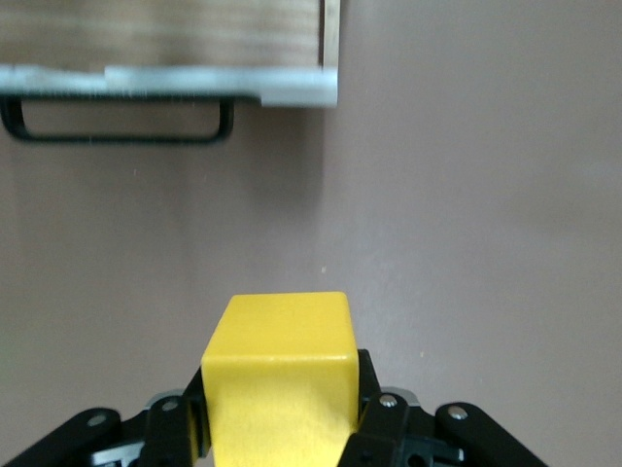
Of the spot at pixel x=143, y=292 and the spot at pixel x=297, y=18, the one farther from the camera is the spot at pixel x=143, y=292.
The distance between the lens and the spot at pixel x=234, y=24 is 31.3 cm.
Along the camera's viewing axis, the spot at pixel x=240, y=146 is 40.5 cm out.
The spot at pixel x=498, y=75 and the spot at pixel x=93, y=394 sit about 58.7 cm from each other.
